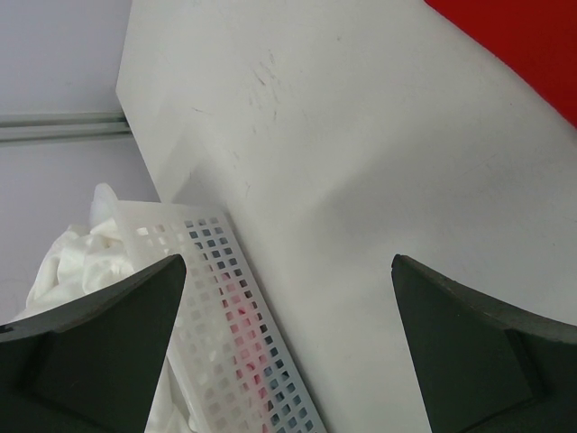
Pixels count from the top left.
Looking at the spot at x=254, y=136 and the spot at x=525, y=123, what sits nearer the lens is the spot at x=525, y=123.
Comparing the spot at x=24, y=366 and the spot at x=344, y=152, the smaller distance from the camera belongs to the spot at x=24, y=366.
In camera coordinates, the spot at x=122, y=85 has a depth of 489 mm.
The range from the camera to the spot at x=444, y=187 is 177 mm.
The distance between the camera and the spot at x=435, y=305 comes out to 106 mm.
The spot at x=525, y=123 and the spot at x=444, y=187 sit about 45 mm from each other.
